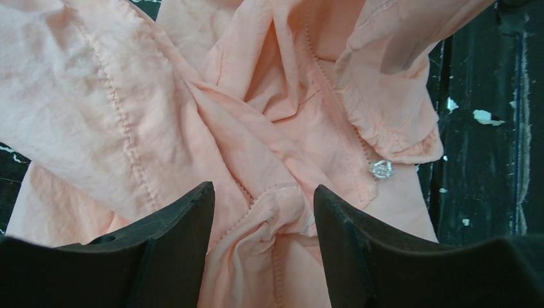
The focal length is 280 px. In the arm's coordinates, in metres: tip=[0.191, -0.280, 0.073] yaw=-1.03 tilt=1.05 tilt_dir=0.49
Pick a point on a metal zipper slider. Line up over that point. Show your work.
Metal zipper slider: pixel (382, 170)
Where the gripper would land: (260, 191)
Offset right in the picture ≈ 0.092 m
Offset up in the picture ≈ 0.017 m
Picture right, in the arm's axes = (cos(yaw), sin(yaw)) = (cos(-1.03), sin(-1.03)) = (0.515, -0.857)
Picture up, in the arm's axes = (-sin(yaw), cos(yaw)) = (0.857, 0.515)
Move = offset right × picture right + offset up × picture up = 0.092 × (0.515, -0.857) + 0.017 × (0.857, 0.515) = (0.062, -0.070) m
Target = tip + move = (0.191, -0.280) + (0.062, -0.070) = (0.253, -0.350) m
Distance to move = √(0.062² + (-0.070)²) = 0.094 m
Lined up to begin with (within 0.02 m)? 0.094 ≥ 0.02, so no
